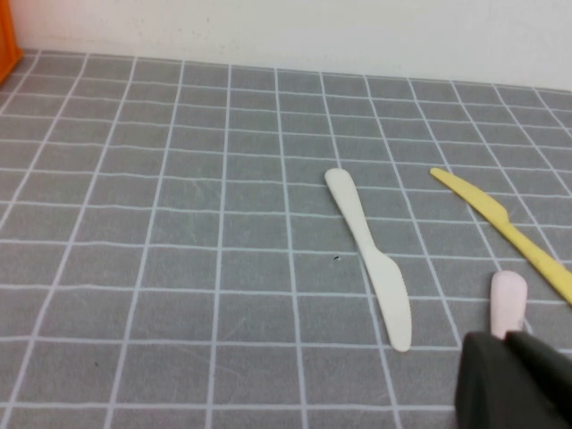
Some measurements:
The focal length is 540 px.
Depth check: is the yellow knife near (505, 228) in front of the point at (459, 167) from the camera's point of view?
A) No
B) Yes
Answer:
B
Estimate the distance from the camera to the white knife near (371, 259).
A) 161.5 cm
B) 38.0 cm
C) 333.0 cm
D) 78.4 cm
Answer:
B
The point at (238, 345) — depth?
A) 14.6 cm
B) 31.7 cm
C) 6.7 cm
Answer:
B
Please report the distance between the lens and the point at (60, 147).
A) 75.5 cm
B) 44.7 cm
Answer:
B
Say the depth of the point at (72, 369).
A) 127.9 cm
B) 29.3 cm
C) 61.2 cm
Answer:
B
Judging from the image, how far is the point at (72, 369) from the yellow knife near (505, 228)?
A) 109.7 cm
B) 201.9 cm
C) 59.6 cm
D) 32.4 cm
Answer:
D
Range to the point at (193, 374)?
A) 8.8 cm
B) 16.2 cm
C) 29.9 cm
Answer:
C
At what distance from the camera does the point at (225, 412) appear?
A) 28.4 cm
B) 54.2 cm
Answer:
A
